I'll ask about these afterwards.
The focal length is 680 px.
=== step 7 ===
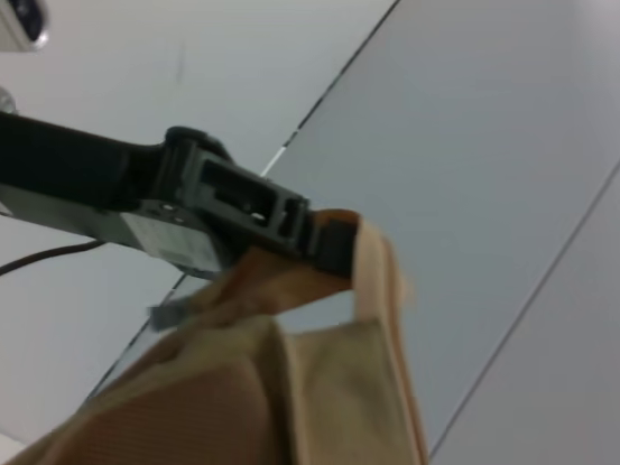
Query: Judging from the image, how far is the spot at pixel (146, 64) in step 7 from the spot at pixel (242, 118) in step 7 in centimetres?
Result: 13.2 cm
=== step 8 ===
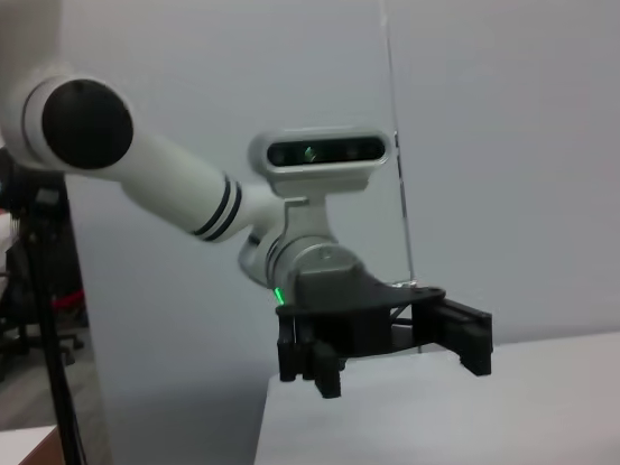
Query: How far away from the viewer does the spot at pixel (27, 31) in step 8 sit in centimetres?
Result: 40.5 cm
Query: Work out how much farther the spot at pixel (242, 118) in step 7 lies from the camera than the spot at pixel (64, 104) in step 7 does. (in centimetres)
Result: 11.7 cm
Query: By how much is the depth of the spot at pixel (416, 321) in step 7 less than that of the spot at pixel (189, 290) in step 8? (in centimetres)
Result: 22.0 cm
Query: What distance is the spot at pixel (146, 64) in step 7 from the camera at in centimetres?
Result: 72.4 cm
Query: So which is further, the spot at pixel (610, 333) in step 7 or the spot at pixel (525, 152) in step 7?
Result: The spot at pixel (525, 152) in step 7
